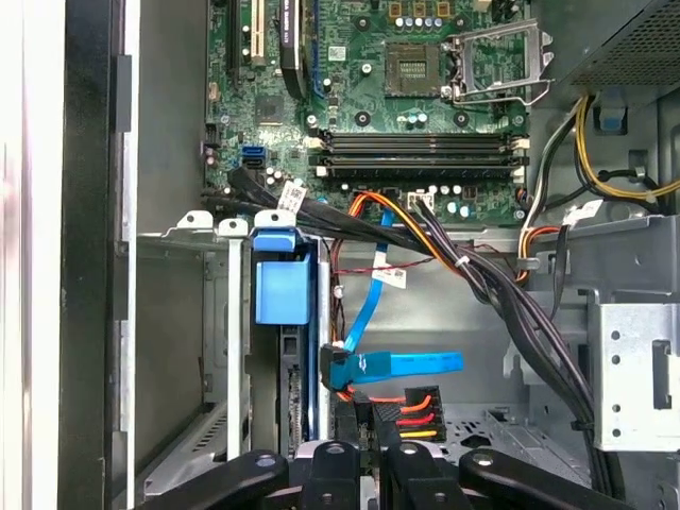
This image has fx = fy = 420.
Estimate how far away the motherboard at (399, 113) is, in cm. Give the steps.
Actual size ≈ 24.4 cm
Endpoints: (206, 113), (526, 113)
Apparent size = 526 - 206 = 320 px
Depth = focal length · actual size / apparent size = 420 · 24.4 / 320 = 32.0 cm
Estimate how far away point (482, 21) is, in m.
0.321
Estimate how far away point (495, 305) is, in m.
0.251
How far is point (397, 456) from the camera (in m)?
0.110
